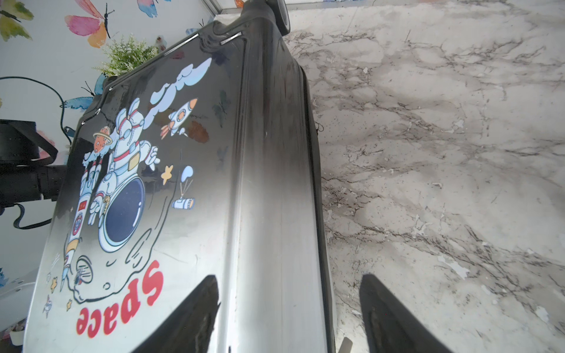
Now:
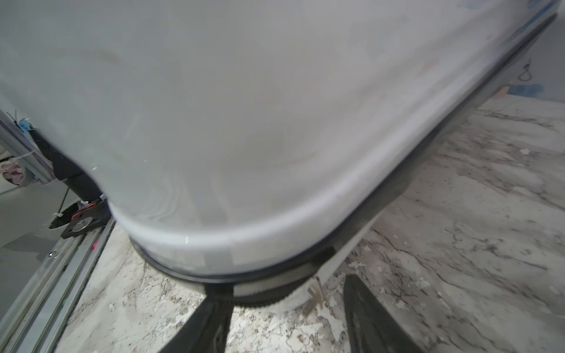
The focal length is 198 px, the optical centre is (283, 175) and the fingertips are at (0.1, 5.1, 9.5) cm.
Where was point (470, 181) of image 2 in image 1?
[346, 112]
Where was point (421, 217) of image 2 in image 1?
[332, 153]
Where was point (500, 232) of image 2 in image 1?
[364, 140]
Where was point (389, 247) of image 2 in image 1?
[324, 181]
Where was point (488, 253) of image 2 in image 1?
[363, 156]
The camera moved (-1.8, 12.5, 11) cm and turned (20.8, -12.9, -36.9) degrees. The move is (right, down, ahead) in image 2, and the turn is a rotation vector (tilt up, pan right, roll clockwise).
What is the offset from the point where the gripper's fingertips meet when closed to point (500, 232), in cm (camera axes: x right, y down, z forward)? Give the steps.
Match in image 1: (364, 140)
Lens distortion: small
Without the rotation = (364, 140) rotated by (-20.8, 12.9, 36.9) degrees = (407, 291)
Disparity in x = 407 - 500 = -93 px
Pixels from centre = 407 - 283 = 124 px
Depth = (focal length * move right - pixels from centre * move ahead) / disparity = (198 * (-1.8) - 124 * 11) / (-93) = (-356.4 - 1364) / (-93) = -1720.4 / (-93) = 18.5 cm
Right of the camera ≈ 20.3 cm
Down from the camera ≈ 5.0 cm
Offset = (right, down, depth) - fingertips = (20.3, 5.0, 18.5) - (0.1, 5.1, 9.5) = (20.2, -0.1, 9.0) cm
If I closed now, would that point be between the fingertips? no
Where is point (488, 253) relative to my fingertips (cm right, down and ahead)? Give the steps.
Match in image 1: (363, 156)
Lens distortion: small
Without the rotation = (363, 156) rotated by (-20.8, 12.9, 36.9) degrees = (397, 308)
Disparity in x = 397 - 488 = -91 px
Pixels from centre = 397 - 283 = 114 px
Depth = (focal length * move right - pixels from centre * move ahead) / disparity = (198 * (-1.8) - 114 * 11) / (-91) = (-356.4 - 1254) / (-91) = -1610.4 / (-91) = 17.7 cm
Right of the camera ≈ 18.4 cm
Down from the camera ≈ 6.6 cm
Offset = (right, down, depth) - fingertips = (18.4, 6.6, 17.7) - (0.1, 5.1, 9.5) = (18.3, 1.5, 8.2) cm
If I closed now, would that point be between the fingertips? no
